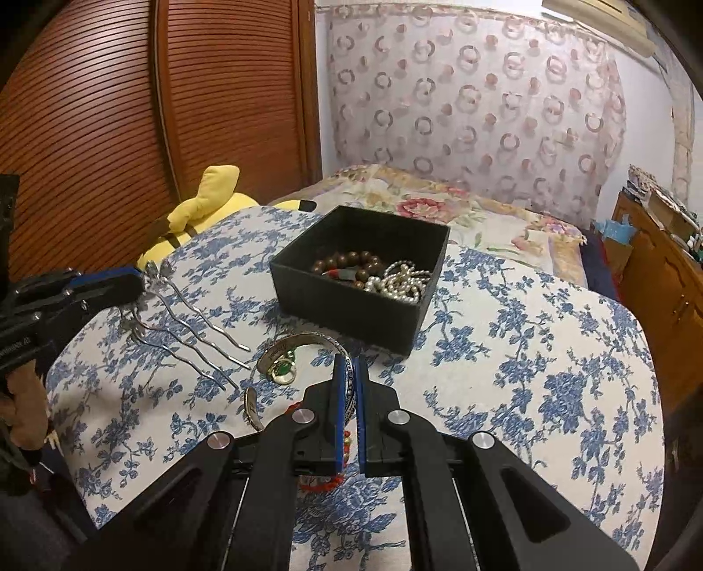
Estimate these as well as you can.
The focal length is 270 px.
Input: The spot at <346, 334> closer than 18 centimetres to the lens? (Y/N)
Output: N
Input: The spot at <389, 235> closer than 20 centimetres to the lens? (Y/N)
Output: N
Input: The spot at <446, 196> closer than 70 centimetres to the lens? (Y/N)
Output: N
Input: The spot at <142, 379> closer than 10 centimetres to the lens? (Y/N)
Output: N
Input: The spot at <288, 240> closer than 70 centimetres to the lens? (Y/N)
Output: Y
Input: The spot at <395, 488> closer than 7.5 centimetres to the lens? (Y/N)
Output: N
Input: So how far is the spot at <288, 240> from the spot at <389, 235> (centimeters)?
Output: 14
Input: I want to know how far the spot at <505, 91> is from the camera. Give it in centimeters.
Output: 121
